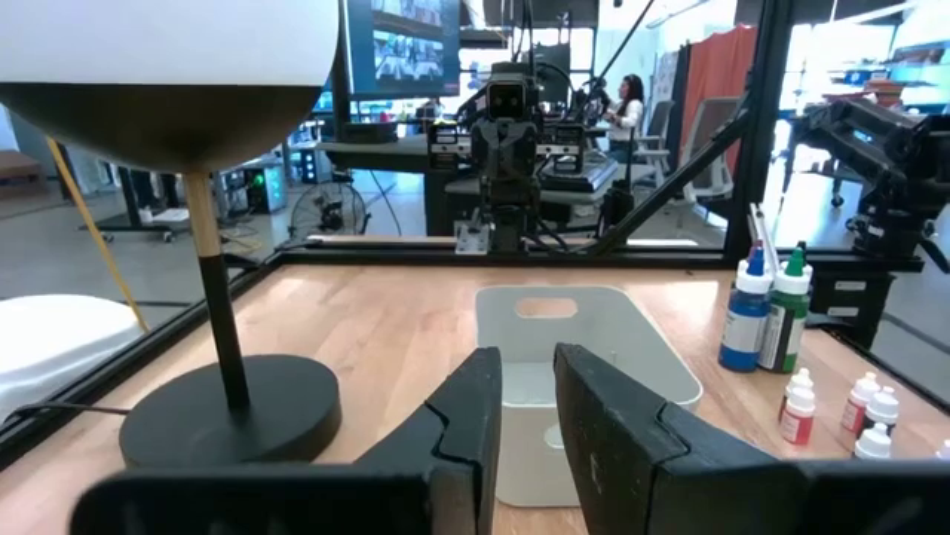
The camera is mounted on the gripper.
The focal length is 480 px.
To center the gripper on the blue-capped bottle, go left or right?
right
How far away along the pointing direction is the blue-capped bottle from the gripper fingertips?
29.7cm
